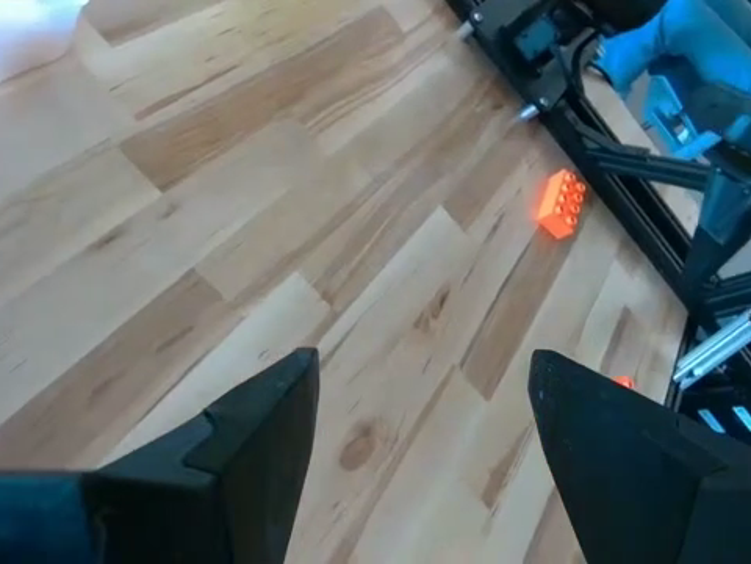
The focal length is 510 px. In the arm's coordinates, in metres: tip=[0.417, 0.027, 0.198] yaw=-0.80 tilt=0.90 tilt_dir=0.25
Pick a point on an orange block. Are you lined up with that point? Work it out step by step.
Orange block: at (564, 196)
Where the gripper would land, going straight down: (202, 448)
Gap right in the picture ≈ 0.300 m
Gap up in the picture ≈ 0.244 m
Picture right, in the arm's axes = (cos(yaw), sin(yaw)) = (cos(-0.80), sin(-0.80)) = (0.697, -0.717)
Picture up, in the arm's axes = (-sin(yaw), cos(yaw)) = (0.717, 0.697)
Move = gap right · picture right + gap up · picture up = 0.300 · (0.697, -0.717) + 0.244 · (0.717, 0.697) = (0.384, -0.045) m
New position = tip + move = (0.417, 0.027) + (0.384, -0.045) = (0.801, -0.018) m
Length of the move = √(0.384² + (-0.045)²) = 0.387 m
Lined up (within 0.02 m)? 0.387 ≥ 0.02, so no
